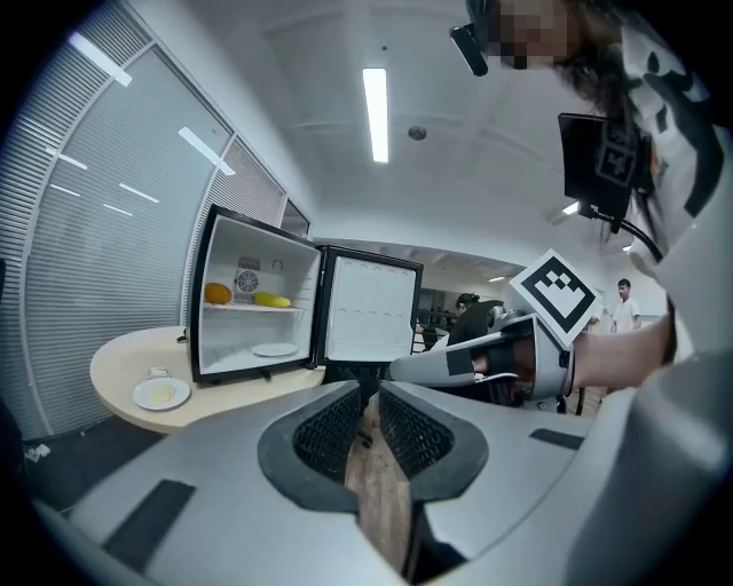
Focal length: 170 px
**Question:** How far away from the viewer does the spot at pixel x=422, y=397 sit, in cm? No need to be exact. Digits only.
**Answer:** 8

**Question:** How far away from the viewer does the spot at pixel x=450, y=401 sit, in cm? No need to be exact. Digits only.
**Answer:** 7

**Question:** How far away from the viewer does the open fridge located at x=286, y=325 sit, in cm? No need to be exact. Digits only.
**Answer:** 69

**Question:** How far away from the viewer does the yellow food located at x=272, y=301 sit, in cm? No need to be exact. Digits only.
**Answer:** 60

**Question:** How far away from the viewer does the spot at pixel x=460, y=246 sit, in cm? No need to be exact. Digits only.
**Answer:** 261

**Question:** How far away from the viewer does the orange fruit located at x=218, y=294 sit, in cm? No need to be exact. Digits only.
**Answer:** 42

